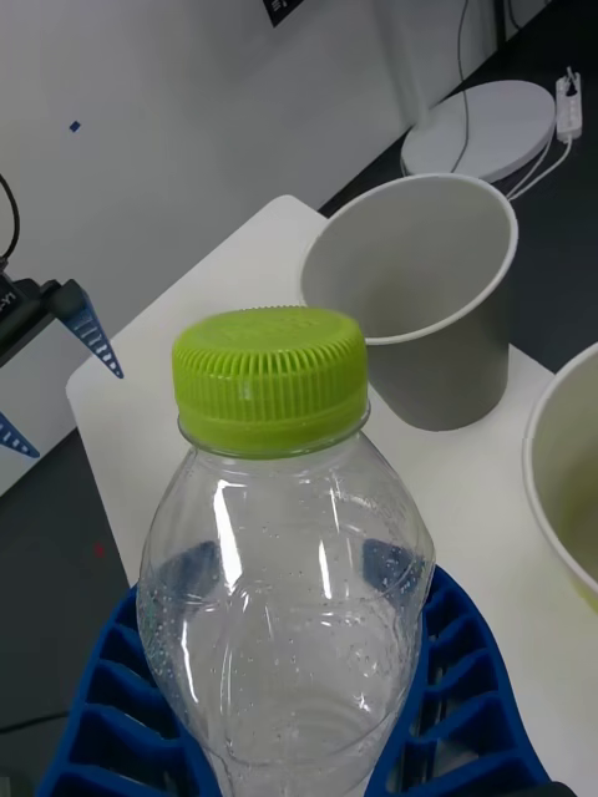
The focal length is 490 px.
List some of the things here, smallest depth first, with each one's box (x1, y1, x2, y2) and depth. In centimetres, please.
1. gray cup: [300, 174, 518, 431], 57.6 cm
2. white cable switch: [556, 67, 583, 142], 175.1 cm
3. white round lamp base: [402, 81, 556, 182], 179.0 cm

